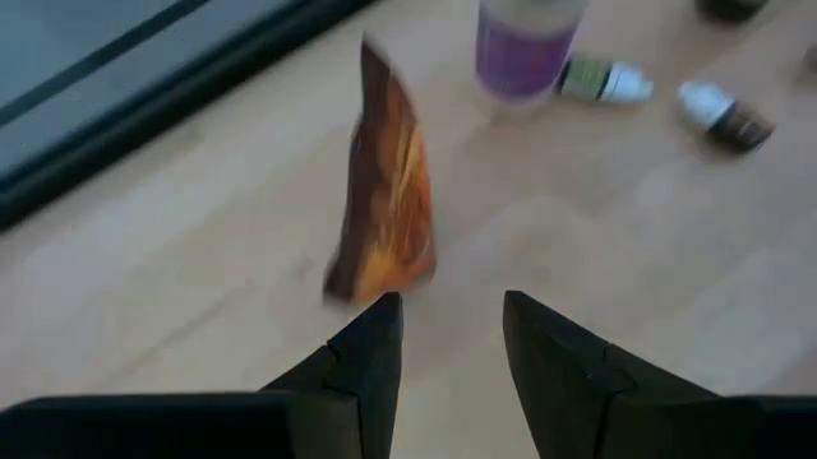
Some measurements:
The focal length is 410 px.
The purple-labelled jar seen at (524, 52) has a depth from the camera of 18.4 cm.
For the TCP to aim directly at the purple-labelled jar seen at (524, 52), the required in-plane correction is 4.0 cm right and 6.9 cm up.
